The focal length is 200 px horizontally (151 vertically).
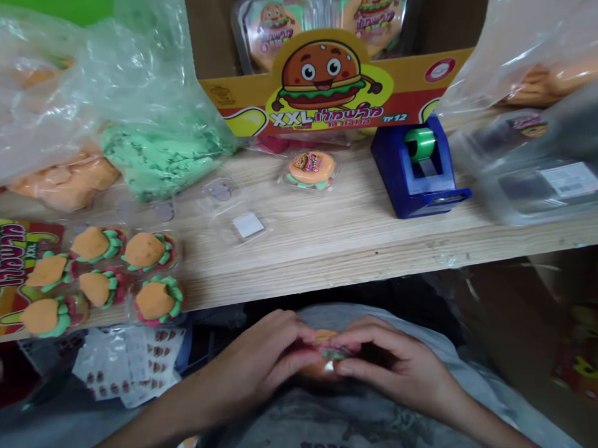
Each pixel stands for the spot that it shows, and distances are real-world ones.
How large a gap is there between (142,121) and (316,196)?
267 millimetres

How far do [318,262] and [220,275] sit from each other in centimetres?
14.4

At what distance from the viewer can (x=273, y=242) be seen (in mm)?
283

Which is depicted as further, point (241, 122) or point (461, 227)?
point (461, 227)

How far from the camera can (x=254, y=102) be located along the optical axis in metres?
0.17

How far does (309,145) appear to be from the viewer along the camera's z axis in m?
0.30

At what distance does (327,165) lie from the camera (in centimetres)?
24.7

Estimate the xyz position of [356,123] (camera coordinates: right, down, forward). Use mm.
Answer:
(56, -131, 190)

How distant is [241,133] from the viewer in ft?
0.67

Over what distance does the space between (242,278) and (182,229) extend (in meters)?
0.15

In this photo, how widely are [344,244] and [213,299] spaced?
0.21m

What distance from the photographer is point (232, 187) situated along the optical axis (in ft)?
1.03

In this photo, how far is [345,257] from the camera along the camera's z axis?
0.26 meters

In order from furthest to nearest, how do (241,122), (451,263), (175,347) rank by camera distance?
1. (175,347)
2. (451,263)
3. (241,122)

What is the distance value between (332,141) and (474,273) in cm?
65.1

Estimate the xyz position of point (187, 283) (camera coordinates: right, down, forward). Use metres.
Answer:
(-0.166, 0.118, 0.293)

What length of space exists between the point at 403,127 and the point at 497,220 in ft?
0.60

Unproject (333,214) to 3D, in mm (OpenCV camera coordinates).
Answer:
(48, -18, 276)

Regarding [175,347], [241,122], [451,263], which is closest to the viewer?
[241,122]

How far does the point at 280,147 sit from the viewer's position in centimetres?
30.5

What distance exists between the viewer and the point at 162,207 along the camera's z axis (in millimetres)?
325

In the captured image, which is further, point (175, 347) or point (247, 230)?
point (175, 347)
